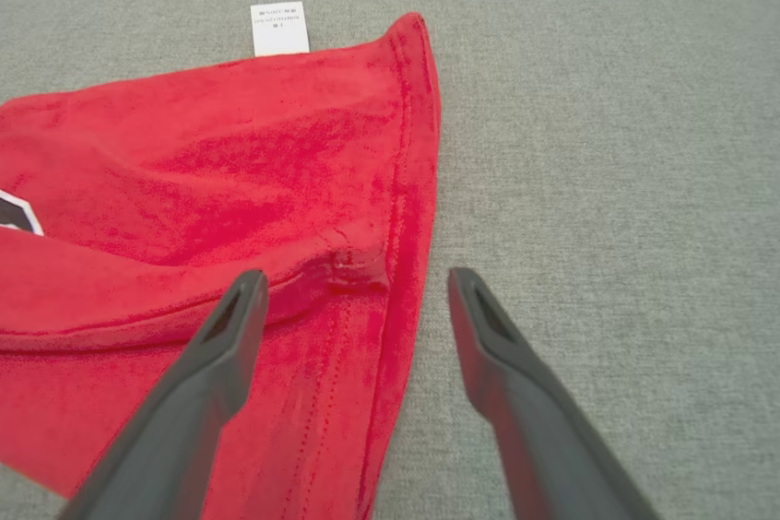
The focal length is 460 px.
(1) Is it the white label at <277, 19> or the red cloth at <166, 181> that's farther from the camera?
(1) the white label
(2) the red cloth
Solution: 1
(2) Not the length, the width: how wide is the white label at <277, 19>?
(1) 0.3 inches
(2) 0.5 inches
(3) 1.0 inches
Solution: 3
